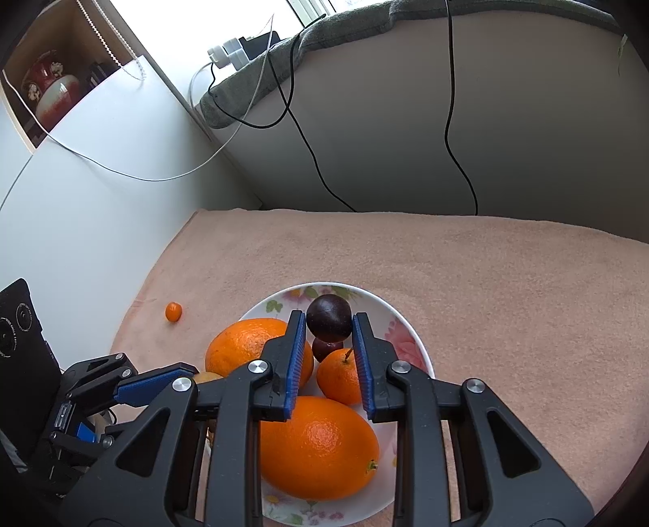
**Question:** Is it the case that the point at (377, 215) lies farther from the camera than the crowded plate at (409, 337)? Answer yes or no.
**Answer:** yes

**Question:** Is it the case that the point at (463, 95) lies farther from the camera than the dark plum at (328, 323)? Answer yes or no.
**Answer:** yes

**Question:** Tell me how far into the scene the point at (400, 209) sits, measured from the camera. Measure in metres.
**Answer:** It's about 0.409 m away.

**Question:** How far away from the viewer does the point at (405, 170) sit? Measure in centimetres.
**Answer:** Close to 33.6 cm.

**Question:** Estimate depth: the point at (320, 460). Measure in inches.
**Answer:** Around 3.3 in.

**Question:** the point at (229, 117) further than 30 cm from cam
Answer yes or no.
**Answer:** yes

